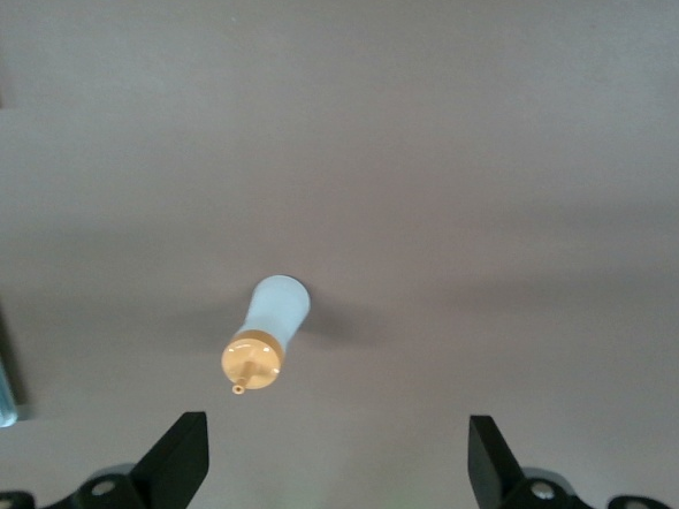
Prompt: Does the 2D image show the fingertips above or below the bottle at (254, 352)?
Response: Below

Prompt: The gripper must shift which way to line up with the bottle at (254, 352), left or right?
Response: Left

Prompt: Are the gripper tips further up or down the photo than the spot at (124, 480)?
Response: Up

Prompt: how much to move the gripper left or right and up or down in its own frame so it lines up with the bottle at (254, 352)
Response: Left by 3.6 in and down by 2.0 in

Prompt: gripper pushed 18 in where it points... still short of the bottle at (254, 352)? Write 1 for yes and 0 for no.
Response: 0

